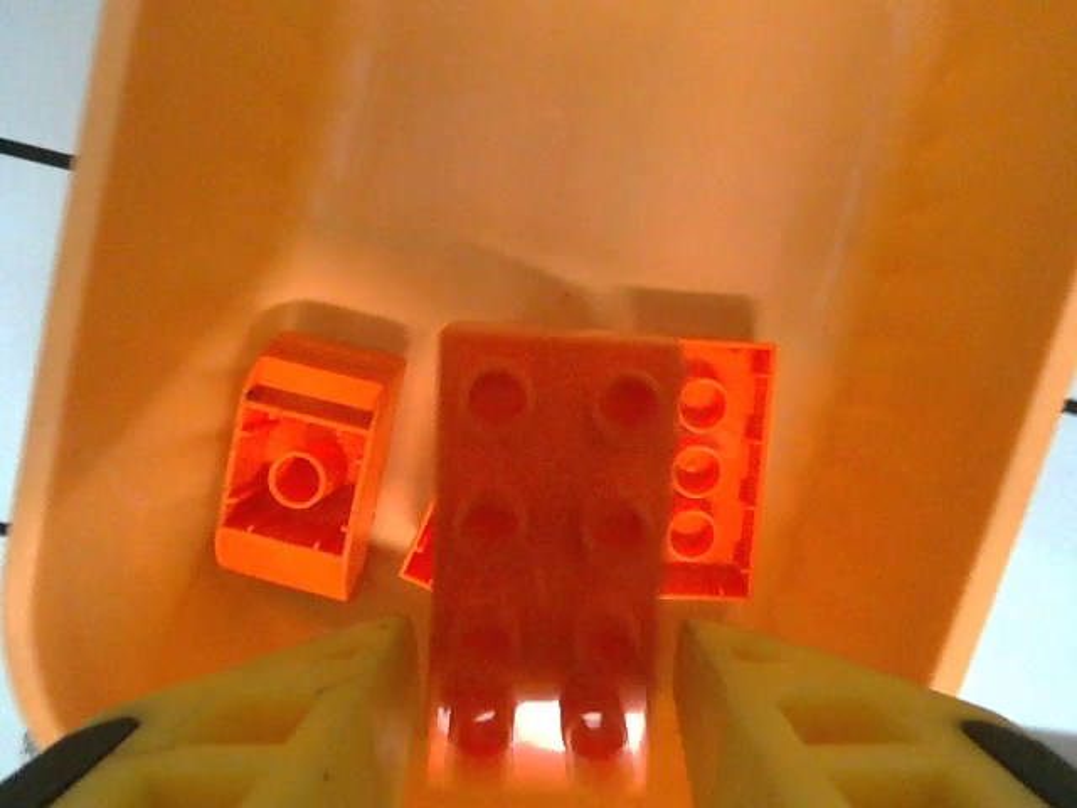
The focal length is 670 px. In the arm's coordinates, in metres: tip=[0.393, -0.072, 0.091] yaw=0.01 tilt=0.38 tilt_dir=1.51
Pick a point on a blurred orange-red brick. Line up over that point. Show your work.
Blurred orange-red brick: pixel (542, 505)
Going straight down, the gripper lands at: (545, 650)
Error right in the image ≈ -0.001 m
Error up in the image ≈ 0.022 m
Image right, in the arm's axes = (cos(yaw), sin(yaw)) = (cos(0.01), sin(0.01)) = (1.000, 0.010)
Image up, in the arm's axes = (-sin(yaw), cos(yaw)) = (-0.010, 1.000)
Move = error right · image right + error up · image up = -0.001 · (1.000, 0.010) + 0.022 · (-0.010, 1.000) = (-0.001, 0.022) m
Target = tip + move = (0.393, -0.072) + (-0.001, 0.022) = (0.392, -0.050) m
Length of the move = √((-0.001)² + 0.022²) = 0.022 m
Already lined up (within 0.02 m)? 0.022 ≥ 0.02, so no
